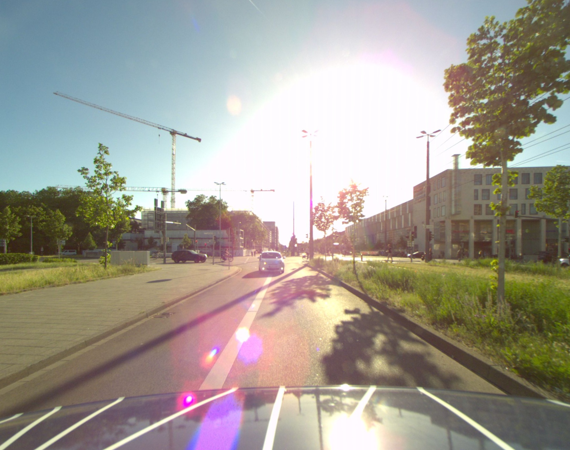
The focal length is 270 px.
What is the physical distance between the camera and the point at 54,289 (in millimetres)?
9750

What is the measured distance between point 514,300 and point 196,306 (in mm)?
7823

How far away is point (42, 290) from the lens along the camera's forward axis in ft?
31.0

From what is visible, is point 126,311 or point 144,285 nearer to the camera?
point 126,311

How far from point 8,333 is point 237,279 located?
10872 mm

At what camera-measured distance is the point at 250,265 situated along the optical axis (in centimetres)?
2884

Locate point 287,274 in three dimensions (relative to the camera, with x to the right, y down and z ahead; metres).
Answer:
(0.15, 3.36, 17.85)

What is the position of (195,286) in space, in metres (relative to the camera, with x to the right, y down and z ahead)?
(-3.96, 2.75, 11.61)

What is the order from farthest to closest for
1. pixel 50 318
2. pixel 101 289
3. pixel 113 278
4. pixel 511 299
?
pixel 113 278 > pixel 101 289 > pixel 50 318 > pixel 511 299

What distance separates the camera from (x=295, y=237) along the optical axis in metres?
71.8

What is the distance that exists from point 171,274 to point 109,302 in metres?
8.70

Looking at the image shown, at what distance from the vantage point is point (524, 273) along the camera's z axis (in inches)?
552

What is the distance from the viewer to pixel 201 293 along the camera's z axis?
10.4 meters

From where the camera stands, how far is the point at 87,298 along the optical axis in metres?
8.48

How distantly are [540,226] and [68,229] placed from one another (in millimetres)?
93059

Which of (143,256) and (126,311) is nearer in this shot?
(126,311)

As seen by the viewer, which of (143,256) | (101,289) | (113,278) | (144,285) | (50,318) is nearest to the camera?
(50,318)

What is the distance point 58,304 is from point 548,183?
2274 centimetres

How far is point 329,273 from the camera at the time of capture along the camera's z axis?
15.0 m

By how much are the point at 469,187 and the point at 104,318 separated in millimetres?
75714

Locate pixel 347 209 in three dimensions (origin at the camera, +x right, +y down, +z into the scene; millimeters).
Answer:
(3450, -767, 14968)

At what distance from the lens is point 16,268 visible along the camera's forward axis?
2128cm

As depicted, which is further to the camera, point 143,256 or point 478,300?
point 143,256
